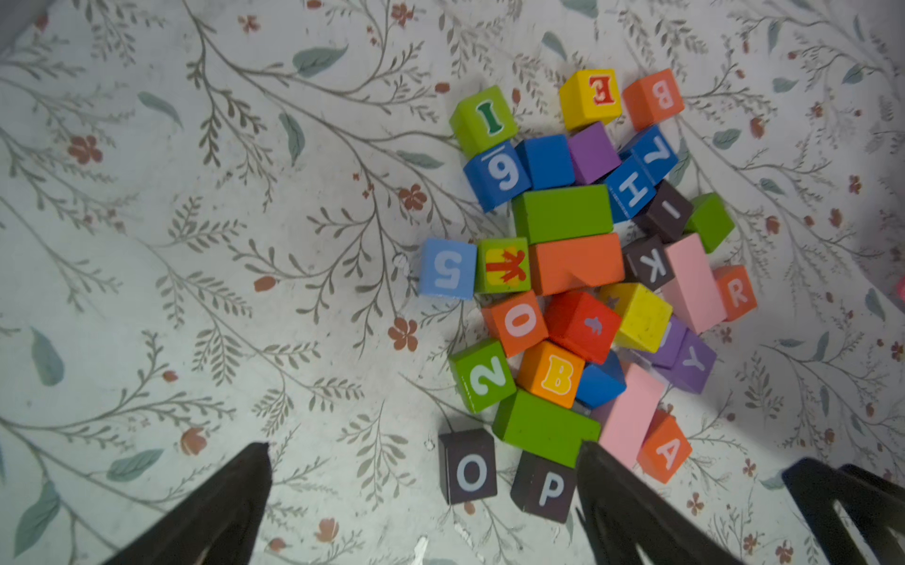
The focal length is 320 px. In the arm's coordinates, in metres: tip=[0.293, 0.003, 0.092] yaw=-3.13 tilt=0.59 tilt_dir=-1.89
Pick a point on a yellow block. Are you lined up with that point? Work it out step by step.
Yellow block: at (589, 92)
Going straight down, the gripper lands at: (398, 387)
Gap right in the picture ≈ 0.118 m
Gap up in the picture ≈ 0.169 m
Picture right, in the arm's axes = (cos(yaw), sin(yaw)) = (cos(-3.13), sin(-3.13)) = (-1.000, -0.012)
Picture up, in the arm's axes = (-sin(yaw), cos(yaw)) = (0.012, -1.000)
Move = gap right * picture right + gap up * picture up = 0.118 * (-1.000, -0.012) + 0.169 * (0.012, -1.000) = (-0.116, -0.170) m
Target = tip + move = (0.293, 0.003) + (-0.116, -0.170) = (0.177, -0.167) m
Distance to move = sqrt((-0.116)^2 + (-0.170)^2) = 0.206 m
Lined up (within 0.02 m)? 0.206 >= 0.02, so no
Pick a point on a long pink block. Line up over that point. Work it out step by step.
Long pink block: at (693, 293)
Going straight down, the gripper lands at: (398, 387)
Gap right in the picture ≈ 0.197 m
Gap up in the picture ≈ 0.051 m
Picture right, in the arm's axes = (cos(yaw), sin(yaw)) = (cos(-3.13), sin(-3.13)) = (-1.000, -0.012)
Picture up, in the arm's axes = (-sin(yaw), cos(yaw)) = (0.012, -1.000)
Move = gap right * picture right + gap up * picture up = 0.197 * (-1.000, -0.012) + 0.051 * (0.012, -1.000) = (-0.196, -0.053) m
Target = tip + move = (0.293, 0.003) + (-0.196, -0.053) = (0.097, -0.050) m
Distance to move = sqrt((-0.196)^2 + (-0.053)^2) = 0.203 m
Already lined up (within 0.02 m)? 0.203 >= 0.02, so no
